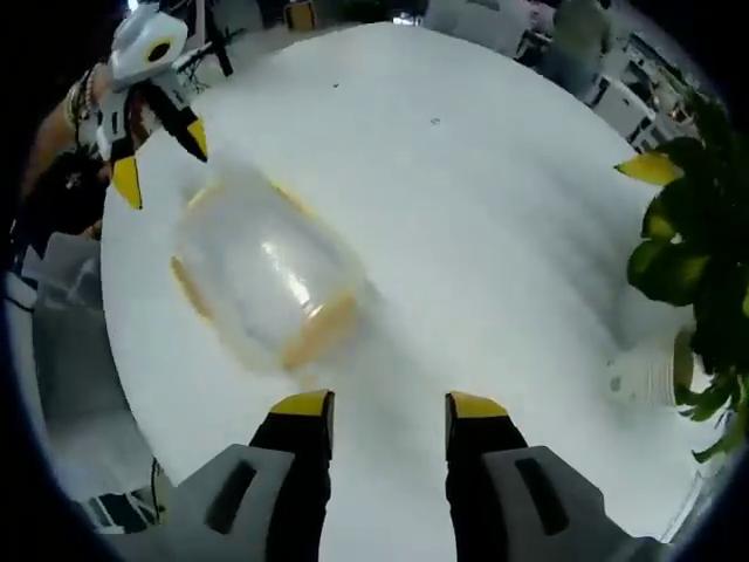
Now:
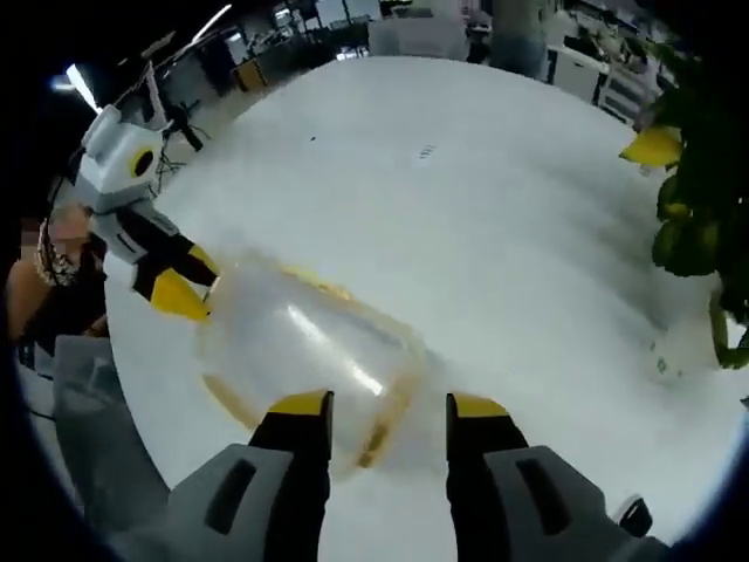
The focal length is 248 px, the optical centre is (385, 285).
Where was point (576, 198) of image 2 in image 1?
[568, 203]
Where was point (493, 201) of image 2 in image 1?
[481, 177]
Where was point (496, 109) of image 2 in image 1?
[521, 106]
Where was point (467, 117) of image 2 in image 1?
[488, 103]
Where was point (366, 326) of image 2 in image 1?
[324, 249]
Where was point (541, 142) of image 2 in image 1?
[552, 146]
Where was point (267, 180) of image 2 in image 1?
[282, 110]
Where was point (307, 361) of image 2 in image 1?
[263, 268]
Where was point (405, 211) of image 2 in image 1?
[395, 162]
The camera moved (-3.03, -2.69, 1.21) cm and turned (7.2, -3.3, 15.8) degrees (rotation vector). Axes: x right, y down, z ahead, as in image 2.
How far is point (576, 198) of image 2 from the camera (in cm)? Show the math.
Match in image 1: (568, 203)
Lens distortion: too large to triangulate
Depth ≈ 24.5 cm
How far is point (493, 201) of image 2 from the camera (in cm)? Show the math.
Match in image 1: (481, 177)
Lens distortion: too large to triangulate
Depth ≈ 25.7 cm
